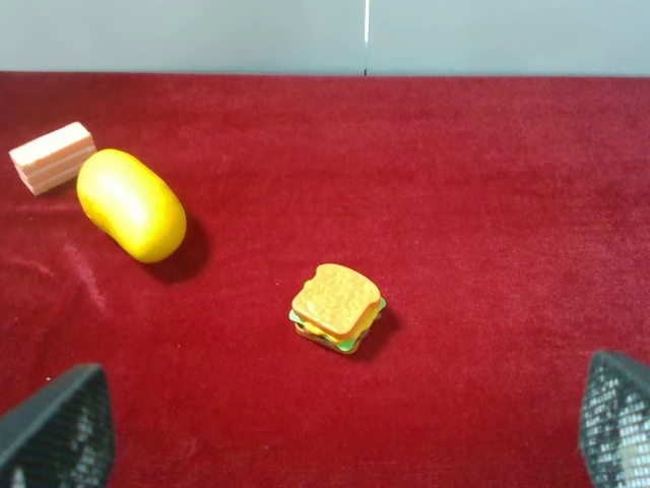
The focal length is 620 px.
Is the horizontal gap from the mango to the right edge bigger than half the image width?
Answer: Yes.
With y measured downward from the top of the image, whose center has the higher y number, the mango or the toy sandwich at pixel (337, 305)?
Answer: The toy sandwich.
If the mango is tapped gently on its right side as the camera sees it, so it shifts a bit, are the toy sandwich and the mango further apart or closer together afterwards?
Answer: Further apart.
